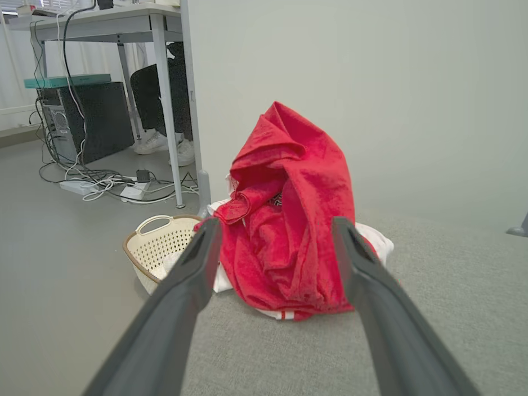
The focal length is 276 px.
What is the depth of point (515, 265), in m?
0.346
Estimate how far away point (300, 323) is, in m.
0.261
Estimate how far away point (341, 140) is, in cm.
77.8
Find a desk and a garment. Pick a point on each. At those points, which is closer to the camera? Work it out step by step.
Desk: at (109, 25), depth ≈ 114.1 cm
Garment: at (288, 216), depth ≈ 24.8 cm
Compare the depths: 24.8 < 114.1
Closer to the camera: garment
